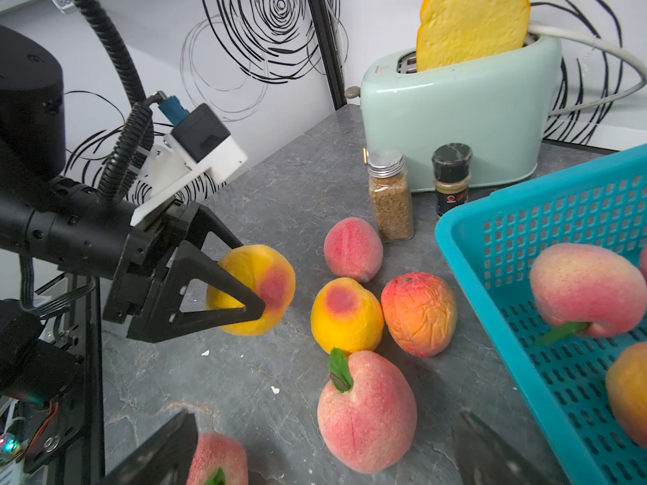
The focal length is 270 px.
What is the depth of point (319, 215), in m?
0.476
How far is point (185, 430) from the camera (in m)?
0.083
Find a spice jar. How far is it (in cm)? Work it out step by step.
Location: (387, 184)
Opposite edges: (383, 149), (397, 239)
Apparent span = sqrt((397 - 383)^2 + (239 - 149)^2) = 91 px
True span ≈ 11.5 cm
Distance = focal length * true span / apparent span = 270 * 11.5 / 91 = 34.1 cm
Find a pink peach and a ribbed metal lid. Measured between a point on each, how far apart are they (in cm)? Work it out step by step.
Pink peach: at (352, 243), depth ≈ 31.0 cm
Ribbed metal lid: at (385, 160), depth ≈ 31.7 cm
Gap across the image ≈ 9.9 cm
Depth gap = 31.7 - 31.0 = 0.7 cm
Straight-line distance = sqrt(gap across the image^2 + depth gap^2) = sqrt(9.9^2 + 0.7^2) = 9.9 cm
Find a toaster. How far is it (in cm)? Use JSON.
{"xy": [479, 103], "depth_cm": 31.4}
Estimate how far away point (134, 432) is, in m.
0.312
